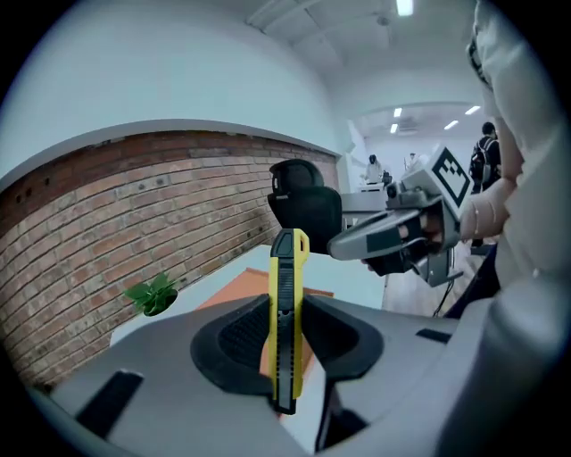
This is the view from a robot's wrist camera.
- Check: the spot at pixel (x=343, y=170) nearer than 1 m to camera?
- No
- Check: the spot at pixel (x=396, y=218) nearer than 0.3 m to camera?
- Yes
- Check: the spot at pixel (x=205, y=170) nearer than 1 m to camera?
- Yes
- Check: the spot at pixel (x=285, y=186) nearer than 0.9 m to camera?
- Yes
- Check: the spot at pixel (x=227, y=187) nearer than 0.3 m to camera?
- No
- Check: the spot at pixel (x=330, y=228) nearer than 0.4 m to camera?
- No
- I'd like the distance from the camera to the spot at pixel (x=381, y=149).
- 3.895 m
